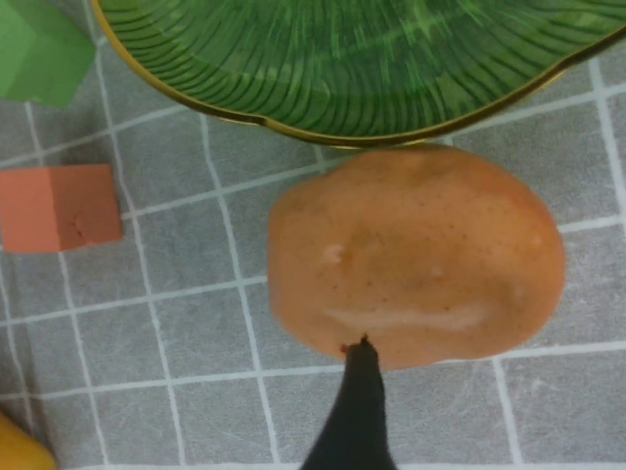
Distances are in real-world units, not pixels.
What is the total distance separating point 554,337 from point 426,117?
0.09 m

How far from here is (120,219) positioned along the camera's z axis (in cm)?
27.5

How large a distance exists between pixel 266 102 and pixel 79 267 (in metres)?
0.14

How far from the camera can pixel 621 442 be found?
0.19 m

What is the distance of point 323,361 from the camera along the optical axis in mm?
236

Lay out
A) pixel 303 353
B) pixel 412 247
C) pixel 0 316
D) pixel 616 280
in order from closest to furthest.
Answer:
pixel 412 247 < pixel 616 280 < pixel 303 353 < pixel 0 316

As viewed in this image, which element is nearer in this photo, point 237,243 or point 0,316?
point 237,243

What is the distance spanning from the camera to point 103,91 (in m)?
0.27

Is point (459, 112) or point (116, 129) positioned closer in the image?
point (459, 112)

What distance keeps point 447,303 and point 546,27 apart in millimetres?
88

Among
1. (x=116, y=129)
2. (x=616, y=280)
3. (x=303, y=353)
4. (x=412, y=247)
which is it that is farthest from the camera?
(x=116, y=129)

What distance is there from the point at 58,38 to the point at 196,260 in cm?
11.1

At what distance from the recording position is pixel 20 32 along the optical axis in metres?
0.24

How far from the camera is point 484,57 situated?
0.613ft

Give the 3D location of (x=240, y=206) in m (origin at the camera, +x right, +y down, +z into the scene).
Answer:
(-0.030, -0.012, 0.247)

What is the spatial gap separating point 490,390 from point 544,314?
2.38 inches

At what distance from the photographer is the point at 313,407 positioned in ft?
0.79

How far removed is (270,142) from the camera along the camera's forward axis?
239 millimetres

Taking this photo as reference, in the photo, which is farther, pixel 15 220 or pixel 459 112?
pixel 15 220

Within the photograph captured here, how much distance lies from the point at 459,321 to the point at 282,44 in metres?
0.13

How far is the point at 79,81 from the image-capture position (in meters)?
0.28

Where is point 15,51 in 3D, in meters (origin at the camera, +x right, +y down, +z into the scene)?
(-0.124, -0.076, 0.246)

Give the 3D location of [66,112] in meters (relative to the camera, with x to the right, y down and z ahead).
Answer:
(-0.118, -0.059, 0.283)
